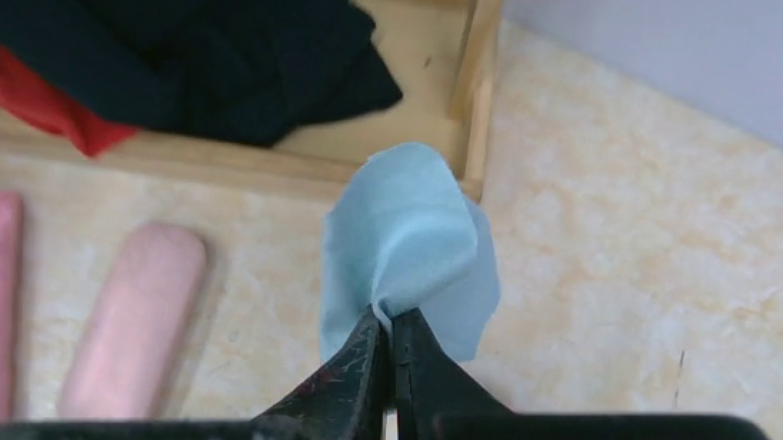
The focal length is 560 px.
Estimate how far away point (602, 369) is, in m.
0.443
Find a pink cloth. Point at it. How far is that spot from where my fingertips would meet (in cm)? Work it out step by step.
Where the fingertips would meet: pixel (397, 315), depth ≈ 14.9 cm
Pink cloth: pixel (136, 323), depth ≈ 38.9 cm
Forward = object depth - fingertip depth = 38.9 - 14.9 = 24.0 cm
Right of the fingertips ≈ -18.8 cm
Down from the fingertips ≈ 3.9 cm
Straight-line distance = √(forward² + right² + down²) = √(24.0² + (-18.8)² + 3.9²) = 30.7 cm
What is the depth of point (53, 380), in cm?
40.5
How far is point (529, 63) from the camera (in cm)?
53.9
